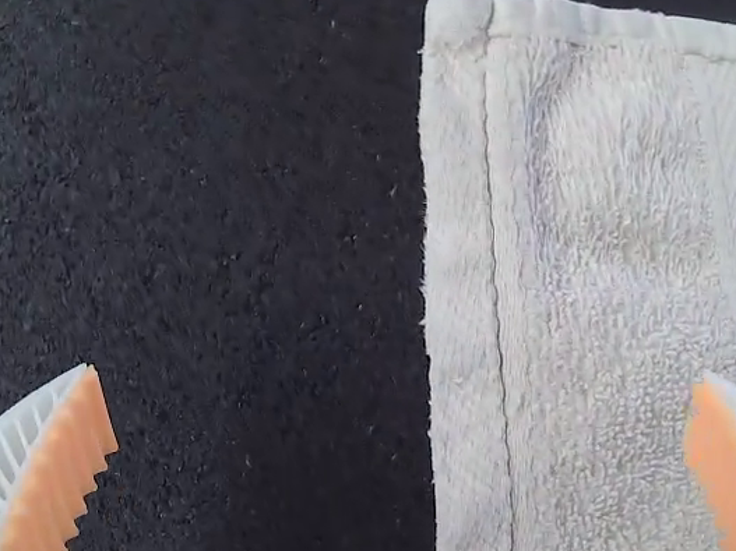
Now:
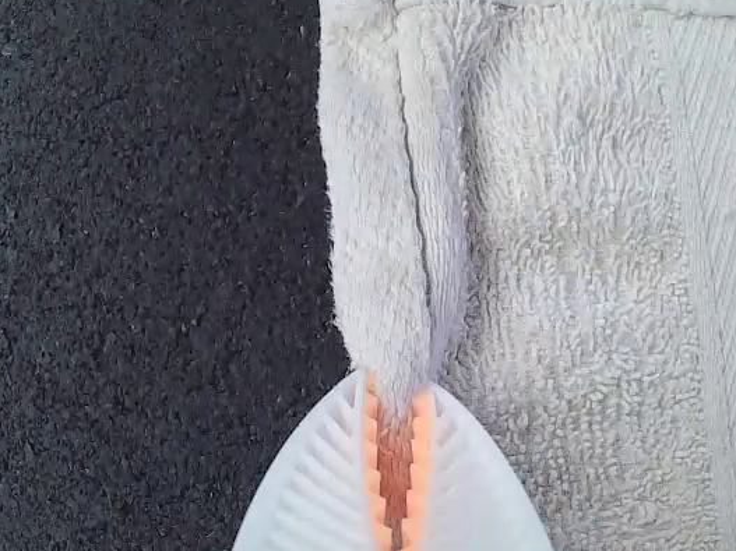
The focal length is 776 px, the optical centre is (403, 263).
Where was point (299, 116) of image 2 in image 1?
[329, 94]
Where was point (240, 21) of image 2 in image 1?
[283, 13]
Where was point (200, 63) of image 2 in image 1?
[248, 45]
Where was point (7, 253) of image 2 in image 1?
[70, 193]
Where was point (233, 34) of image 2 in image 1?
[277, 23]
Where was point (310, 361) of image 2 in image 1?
[329, 293]
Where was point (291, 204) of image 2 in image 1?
[320, 165]
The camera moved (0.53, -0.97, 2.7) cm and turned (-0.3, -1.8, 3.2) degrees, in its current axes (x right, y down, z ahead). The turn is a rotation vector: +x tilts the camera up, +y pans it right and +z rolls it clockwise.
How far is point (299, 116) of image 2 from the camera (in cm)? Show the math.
Same point in image 1: (329, 94)
Lens distortion: small
With the camera's turn undone = (329, 94) rotated by (0.3, 1.8, -3.2) degrees = (344, 94)
Disparity in x = 344 - 299 = 45 px
Pixels from centre = 344 - 403 = -59 px
Depth = (focal length * move right - pixels from centre * move ahead) / disparity = (776 * 0.53 - (-59) * 2.7) / 45 = (411.28 - (-159.3)) / 45 = 570.58 / 45 = 12.7 cm
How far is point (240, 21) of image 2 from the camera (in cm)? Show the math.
Same point in image 1: (283, 13)
Lens distortion: too large to triangulate
Estimated depth: about 12.7 cm
